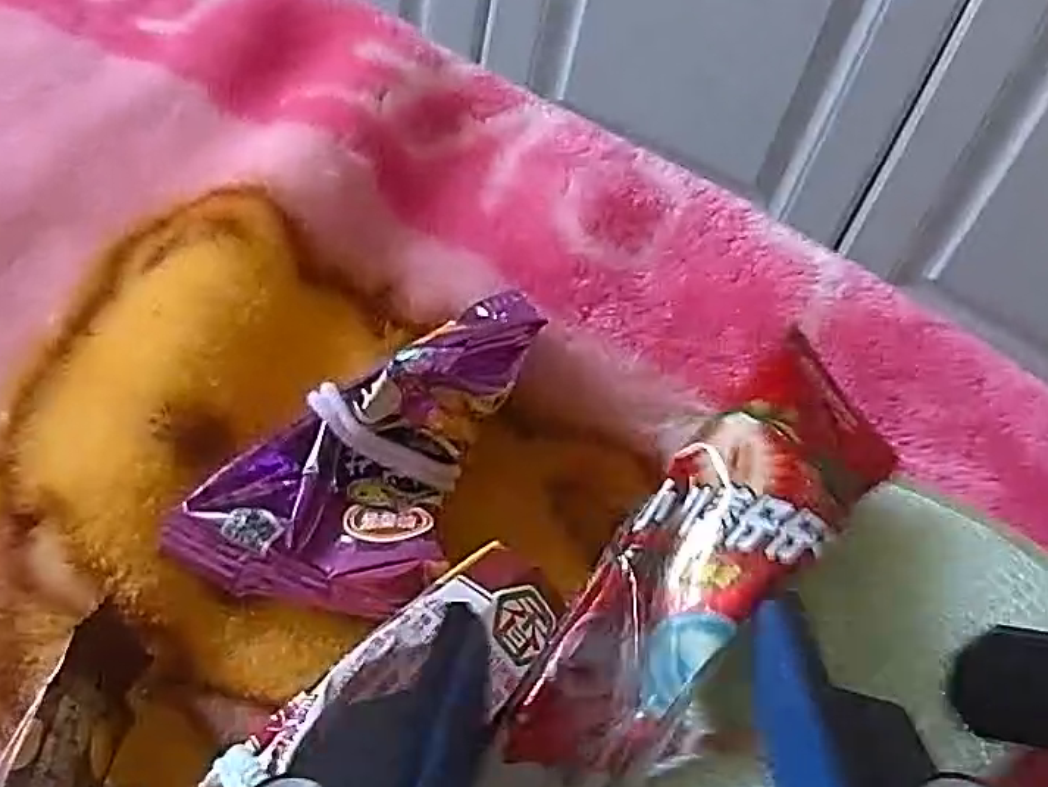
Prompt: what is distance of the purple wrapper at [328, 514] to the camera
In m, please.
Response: Depth: 0.150 meters.

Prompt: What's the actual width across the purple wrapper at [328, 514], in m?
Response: Just about 0.034 meters.

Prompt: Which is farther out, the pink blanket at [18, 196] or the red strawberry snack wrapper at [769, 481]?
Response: I think the pink blanket.

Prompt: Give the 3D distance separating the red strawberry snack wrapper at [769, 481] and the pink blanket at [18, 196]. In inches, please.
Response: ~7.6 inches

